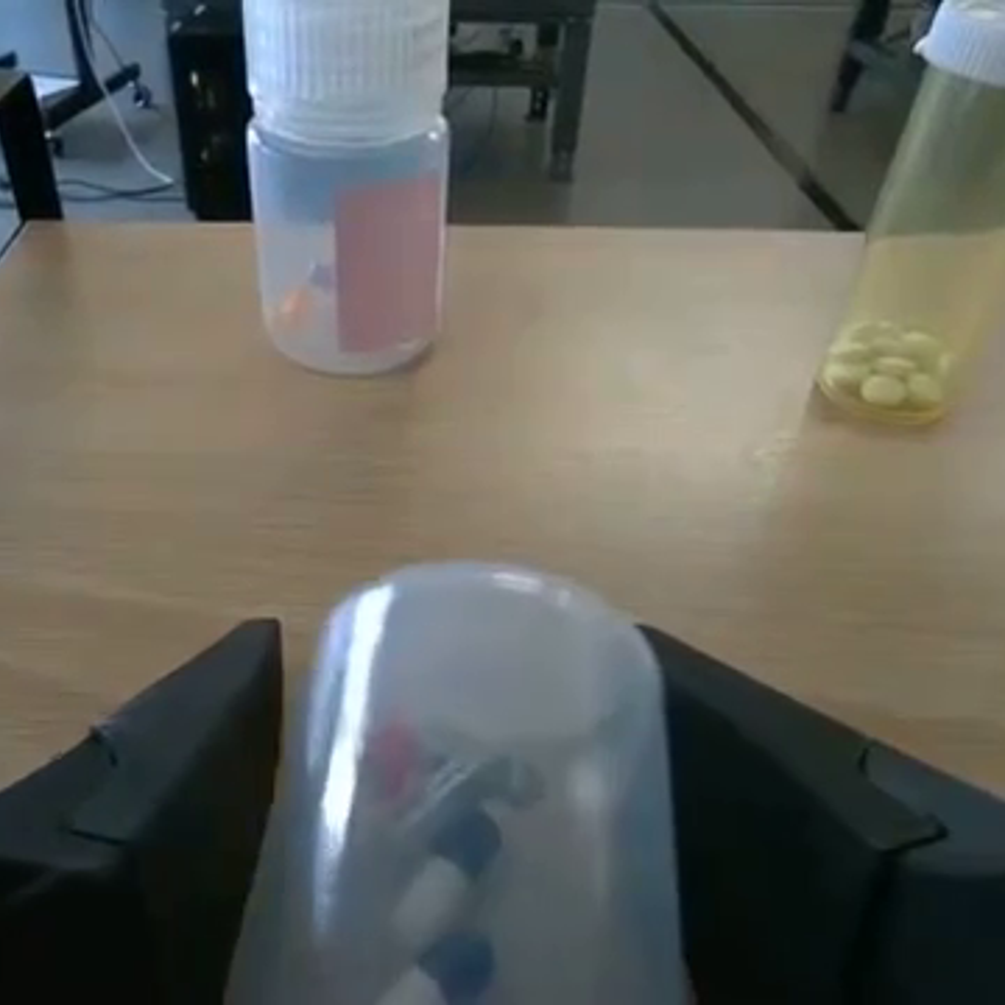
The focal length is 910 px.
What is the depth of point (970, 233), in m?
0.135
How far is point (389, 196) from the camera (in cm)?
14.4
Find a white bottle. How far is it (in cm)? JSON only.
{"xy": [347, 54], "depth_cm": 13.2}
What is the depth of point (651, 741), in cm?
9.2
